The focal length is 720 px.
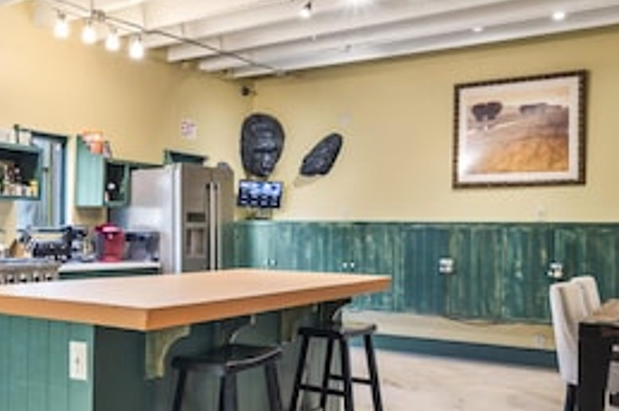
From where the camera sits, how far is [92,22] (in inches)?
233

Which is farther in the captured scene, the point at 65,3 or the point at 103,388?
the point at 65,3

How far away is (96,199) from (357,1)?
274cm

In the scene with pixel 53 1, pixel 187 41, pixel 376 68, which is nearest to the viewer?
pixel 53 1

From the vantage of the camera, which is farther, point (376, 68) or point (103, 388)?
point (376, 68)

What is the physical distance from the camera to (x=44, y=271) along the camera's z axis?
4.80 m

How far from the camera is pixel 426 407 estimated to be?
211 inches

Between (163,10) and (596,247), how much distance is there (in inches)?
166

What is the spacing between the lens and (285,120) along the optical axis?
8.56 meters

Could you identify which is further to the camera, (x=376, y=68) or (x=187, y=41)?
(x=376, y=68)

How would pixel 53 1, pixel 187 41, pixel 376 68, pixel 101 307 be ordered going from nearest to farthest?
pixel 101 307 → pixel 53 1 → pixel 187 41 → pixel 376 68

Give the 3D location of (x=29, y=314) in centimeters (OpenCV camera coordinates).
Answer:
(-95, 37, 233)

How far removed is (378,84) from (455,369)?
3045mm

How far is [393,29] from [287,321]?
13.7 feet

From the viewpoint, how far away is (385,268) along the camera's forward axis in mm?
7448

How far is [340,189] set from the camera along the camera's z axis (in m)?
8.25

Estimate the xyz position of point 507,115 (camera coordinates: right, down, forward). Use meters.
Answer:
(1.80, -0.85, 7.56)

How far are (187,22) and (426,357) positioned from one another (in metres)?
3.96

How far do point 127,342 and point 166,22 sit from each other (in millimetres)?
4298

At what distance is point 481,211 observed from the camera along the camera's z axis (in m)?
7.64

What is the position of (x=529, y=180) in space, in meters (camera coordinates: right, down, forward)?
(1.97, -0.23, 7.49)

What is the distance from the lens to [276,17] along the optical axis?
6401mm

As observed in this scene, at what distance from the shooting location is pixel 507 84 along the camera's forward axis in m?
7.55
